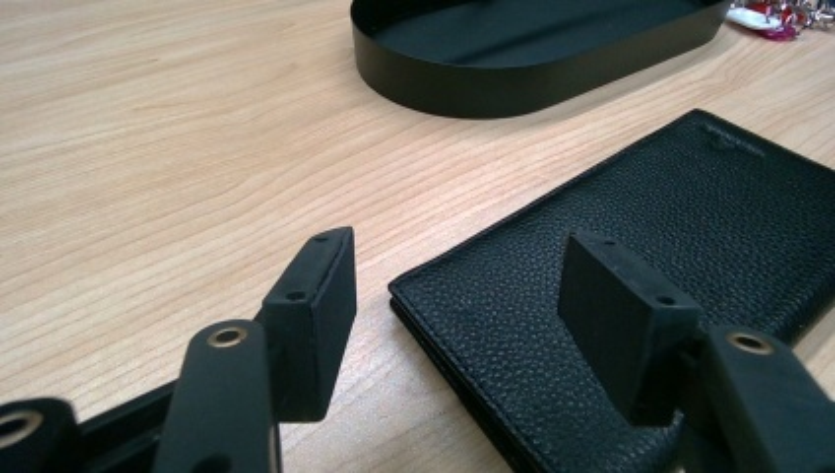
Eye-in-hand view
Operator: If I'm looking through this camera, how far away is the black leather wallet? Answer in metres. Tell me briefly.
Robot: 0.167 meters.
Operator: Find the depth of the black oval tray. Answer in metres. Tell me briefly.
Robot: Estimated at 0.283 meters.
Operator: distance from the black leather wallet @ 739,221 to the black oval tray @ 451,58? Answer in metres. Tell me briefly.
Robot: Around 0.192 meters, point to point.
